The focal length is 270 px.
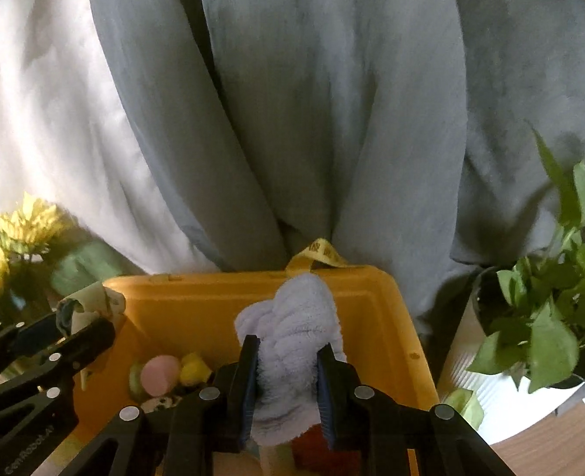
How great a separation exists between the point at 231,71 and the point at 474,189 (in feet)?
0.848

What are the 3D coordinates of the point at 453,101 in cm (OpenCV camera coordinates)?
(10.6, -9.4, 13.8)

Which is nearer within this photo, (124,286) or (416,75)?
(416,75)

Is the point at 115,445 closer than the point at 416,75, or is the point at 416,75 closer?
the point at 115,445

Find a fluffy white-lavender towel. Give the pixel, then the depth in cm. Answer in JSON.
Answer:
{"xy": [294, 328], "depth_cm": 9.5}

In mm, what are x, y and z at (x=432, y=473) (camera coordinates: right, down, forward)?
(36, 57, 40)

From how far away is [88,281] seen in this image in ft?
0.742

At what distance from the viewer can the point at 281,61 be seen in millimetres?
171

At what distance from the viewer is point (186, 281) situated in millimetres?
231

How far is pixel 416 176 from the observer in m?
0.168

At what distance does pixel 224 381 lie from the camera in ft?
0.255

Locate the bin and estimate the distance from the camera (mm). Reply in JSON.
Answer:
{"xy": [194, 302], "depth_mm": 231}

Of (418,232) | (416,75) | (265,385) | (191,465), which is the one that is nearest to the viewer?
(191,465)

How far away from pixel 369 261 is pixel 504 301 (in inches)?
4.85

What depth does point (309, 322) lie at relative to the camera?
0.311 ft

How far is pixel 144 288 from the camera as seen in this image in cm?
23.1

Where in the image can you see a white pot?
(505, 405)

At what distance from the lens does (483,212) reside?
0.793 feet

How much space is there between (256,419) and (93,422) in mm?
204

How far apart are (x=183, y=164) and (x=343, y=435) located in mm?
219
